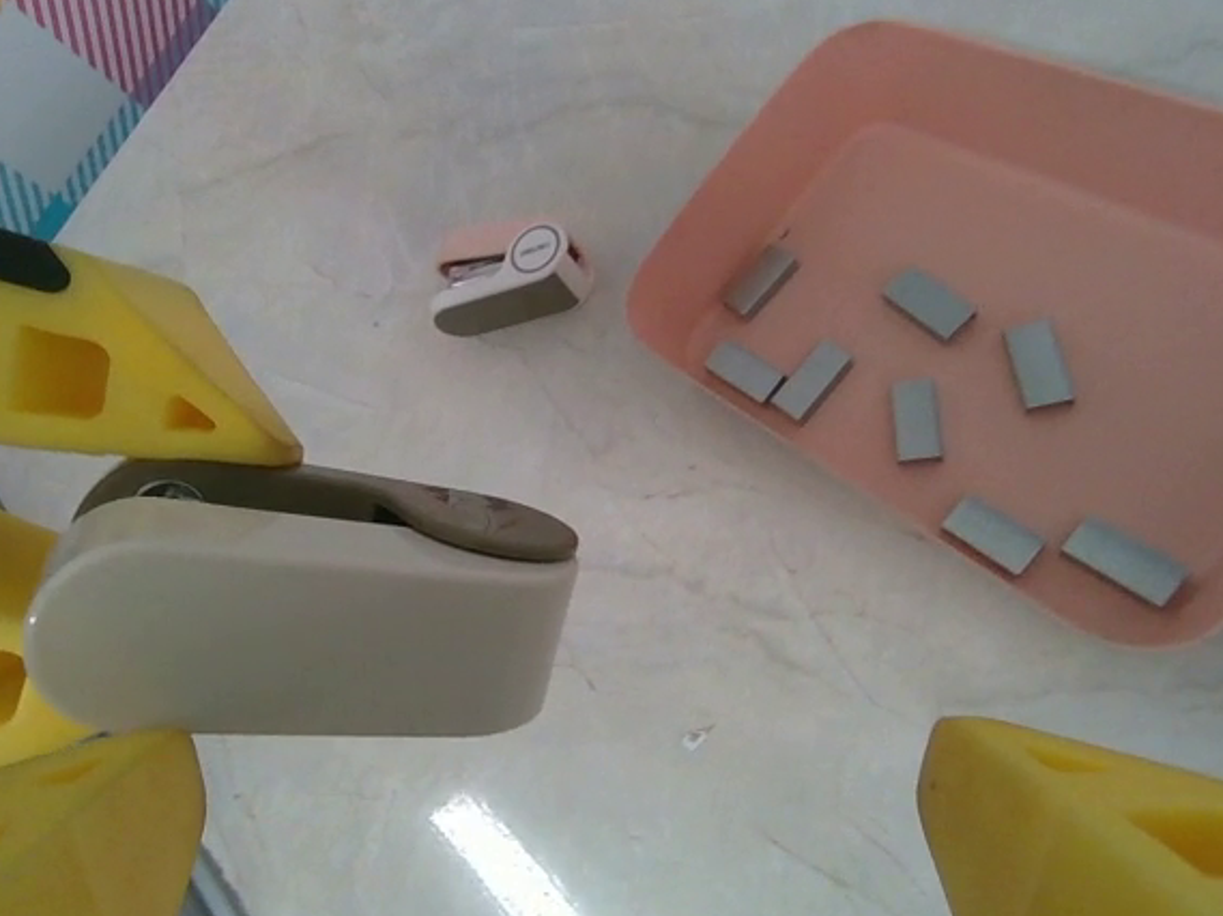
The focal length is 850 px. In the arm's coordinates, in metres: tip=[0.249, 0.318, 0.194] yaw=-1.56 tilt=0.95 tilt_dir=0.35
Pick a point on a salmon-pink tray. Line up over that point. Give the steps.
Salmon-pink tray: at (1153, 166)
Where the gripper would land: (818, 795)
Offset right in the image ≈ 0.119 m
Offset up in the image ≈ 0.161 m
Image right, in the arm's axes = (cos(yaw), sin(yaw)) = (cos(-1.56), sin(-1.56)) = (0.011, -1.000)
Image up, in the arm's axes = (-sin(yaw), cos(yaw)) = (1.000, 0.011)
Move = offset right × image right + offset up × image up = 0.119 × (0.011, -1.000) + 0.161 × (1.000, 0.011) = (0.162, -0.117) m
Goal = tip + move = (0.249, 0.318) + (0.162, -0.117) = (0.411, 0.201) m
Distance to move = √(0.162² + (-0.117)²) = 0.200 m
Lined up already (within 0.02 m)? 0.200 ≥ 0.02, so no
